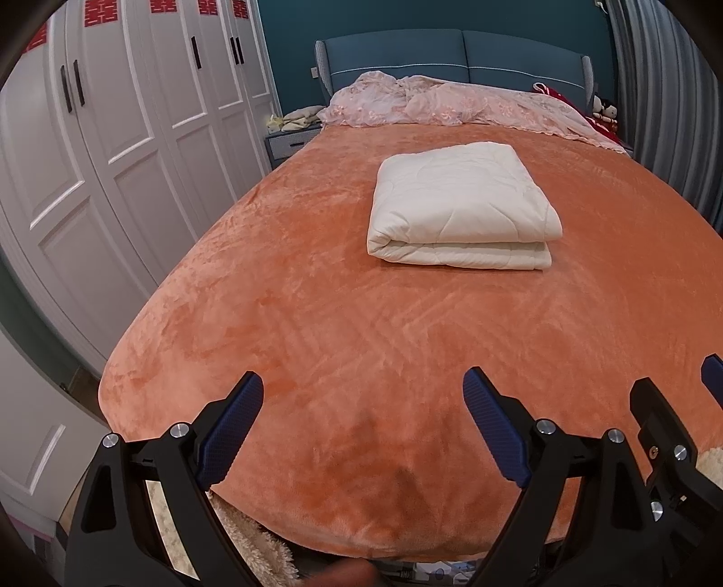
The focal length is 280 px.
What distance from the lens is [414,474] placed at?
0.19 meters

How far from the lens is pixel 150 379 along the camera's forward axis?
269 millimetres

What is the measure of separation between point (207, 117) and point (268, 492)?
64.23 inches

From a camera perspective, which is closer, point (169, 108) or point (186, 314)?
point (186, 314)

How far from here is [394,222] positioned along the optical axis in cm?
33.9

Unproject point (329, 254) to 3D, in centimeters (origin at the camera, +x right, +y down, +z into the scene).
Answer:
(-5.0, -5.9, 42.4)

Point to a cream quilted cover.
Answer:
(460,208)

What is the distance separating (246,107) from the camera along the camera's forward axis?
56.02 inches

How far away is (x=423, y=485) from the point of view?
0.588 ft

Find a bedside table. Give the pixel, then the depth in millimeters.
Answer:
(289,144), 1691 millimeters

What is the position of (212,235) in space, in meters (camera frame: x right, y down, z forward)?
(-0.328, -0.125, 0.538)

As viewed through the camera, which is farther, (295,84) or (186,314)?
(295,84)

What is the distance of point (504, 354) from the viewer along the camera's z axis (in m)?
0.26

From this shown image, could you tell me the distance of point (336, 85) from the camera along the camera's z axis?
146.2cm

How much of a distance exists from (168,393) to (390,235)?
0.34 m

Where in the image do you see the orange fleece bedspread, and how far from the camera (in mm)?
(316,316), 332 mm

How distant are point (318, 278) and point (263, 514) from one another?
0.30m

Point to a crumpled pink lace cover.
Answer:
[433, 104]

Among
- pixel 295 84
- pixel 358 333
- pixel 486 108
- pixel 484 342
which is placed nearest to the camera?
pixel 484 342

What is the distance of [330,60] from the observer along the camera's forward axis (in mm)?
1364

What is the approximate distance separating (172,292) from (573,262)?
660mm
